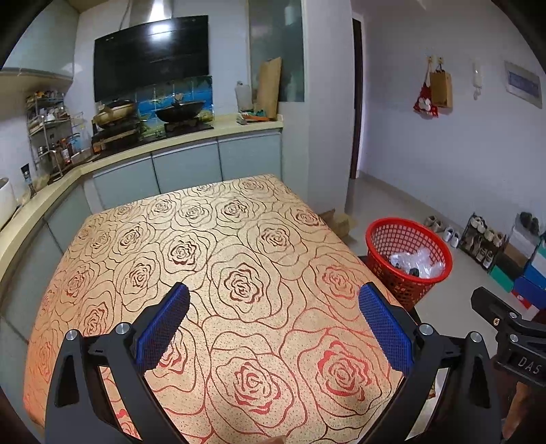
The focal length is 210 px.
| pixel (303, 338) depth | 0.225 m |
| more distant of pixel (401, 149) / pixel (229, 374) | pixel (401, 149) |
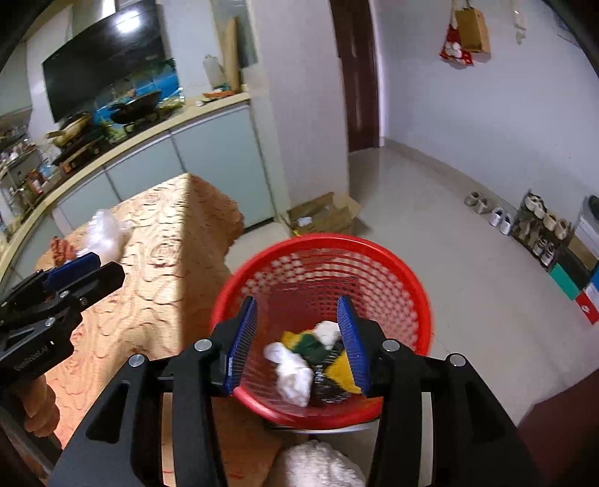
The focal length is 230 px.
| pixel (398, 138) depth | 1.900 m |
| more distant of pixel (464, 179) / pixel (193, 74) | pixel (464, 179) |
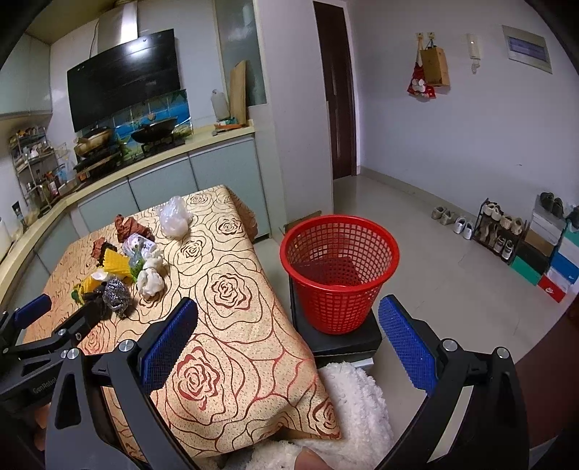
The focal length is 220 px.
| pixel (269, 393) depth | 0.185 m |
| more distant of pixel (301, 201) / pixel (274, 424) | pixel (301, 201) |
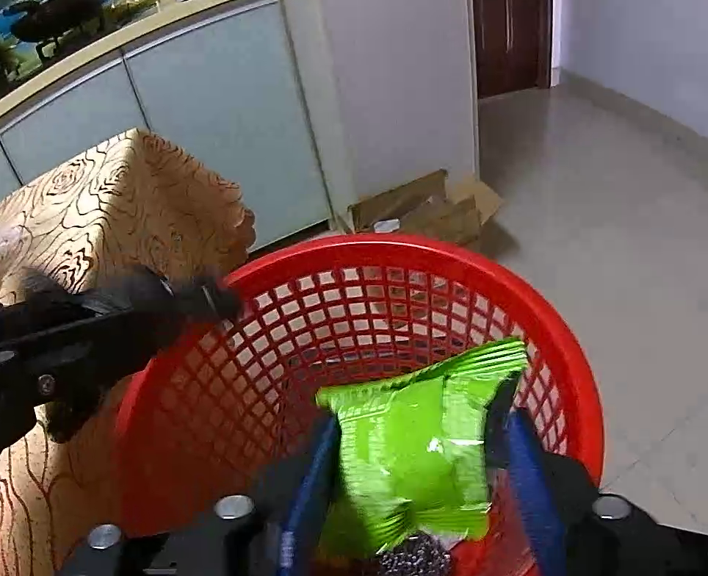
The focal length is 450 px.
| pixel (366, 22) depth | 0.748 m |
| more distant of pixel (540, 106) / pixel (336, 159) | pixel (540, 106) |
